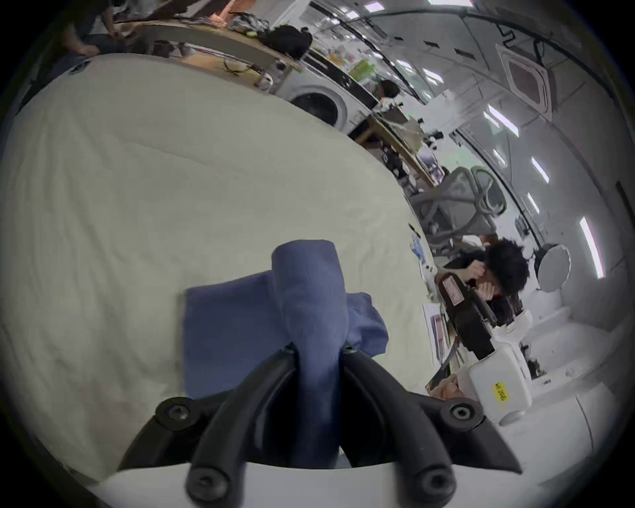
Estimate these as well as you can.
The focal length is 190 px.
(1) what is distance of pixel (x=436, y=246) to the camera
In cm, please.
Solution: 122.6 centimetres
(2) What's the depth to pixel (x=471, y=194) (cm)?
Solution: 83.6 centimetres
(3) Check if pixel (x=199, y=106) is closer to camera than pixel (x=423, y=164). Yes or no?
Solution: Yes
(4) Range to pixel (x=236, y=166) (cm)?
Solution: 30.2 centimetres
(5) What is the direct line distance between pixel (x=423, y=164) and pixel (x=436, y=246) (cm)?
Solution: 104.3 centimetres
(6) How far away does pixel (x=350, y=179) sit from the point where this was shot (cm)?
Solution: 59.7 centimetres
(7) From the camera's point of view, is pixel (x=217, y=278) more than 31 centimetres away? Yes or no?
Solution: No
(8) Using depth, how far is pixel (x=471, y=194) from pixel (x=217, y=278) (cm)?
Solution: 126.5 centimetres
